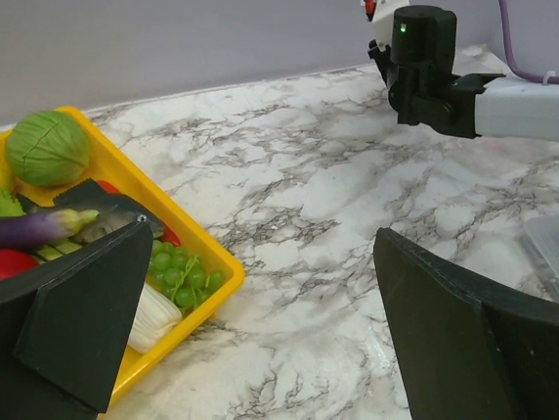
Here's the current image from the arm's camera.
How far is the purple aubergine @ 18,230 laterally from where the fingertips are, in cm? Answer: left: 26.6 cm
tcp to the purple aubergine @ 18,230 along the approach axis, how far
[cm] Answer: 14.3 cm
